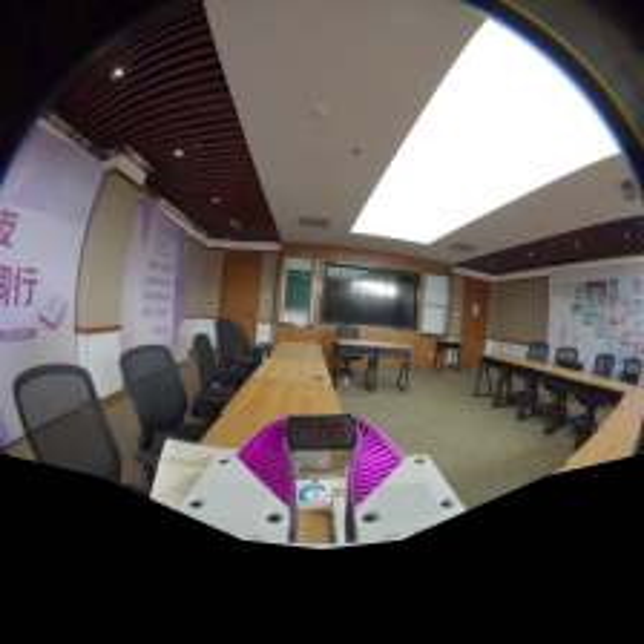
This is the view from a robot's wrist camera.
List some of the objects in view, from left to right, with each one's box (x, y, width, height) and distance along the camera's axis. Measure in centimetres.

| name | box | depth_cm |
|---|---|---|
| purple wall banner | [121, 196, 66, 155] | 300.4 |
| black mesh office chair | [121, 345, 89, 144] | 103.1 |
| black mesh office chair | [190, 334, 46, 92] | 146.3 |
| black mesh office chair | [216, 316, 43, 72] | 216.8 |
| wooden door | [218, 253, 44, 92] | 531.7 |
| black mesh office chair | [236, 325, 37, 37] | 283.9 |
| green chalkboard | [285, 270, 28, 40] | 538.5 |
| large black television screen | [322, 264, 98, 67] | 546.5 |
| wooden table with black legs | [334, 339, 77, 52] | 363.4 |
| black mesh office chair | [336, 325, 29, 55] | 473.5 |
| whiteboard | [423, 305, 23, 29] | 570.7 |
| wooden door | [460, 276, 29, 92] | 586.2 |

